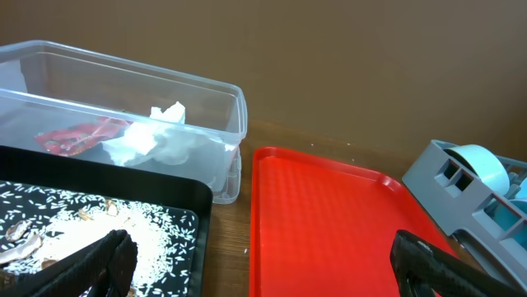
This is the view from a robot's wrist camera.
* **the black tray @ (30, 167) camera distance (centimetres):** 28.8
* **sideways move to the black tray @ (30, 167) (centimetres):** left 25.5
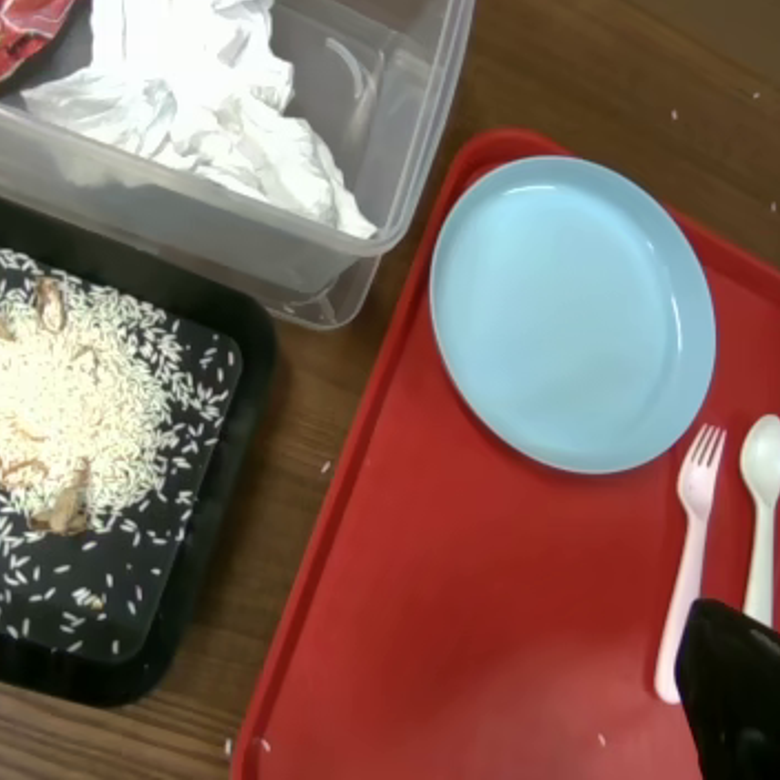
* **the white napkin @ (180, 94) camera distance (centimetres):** 34.4
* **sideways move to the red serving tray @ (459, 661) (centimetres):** right 6.4
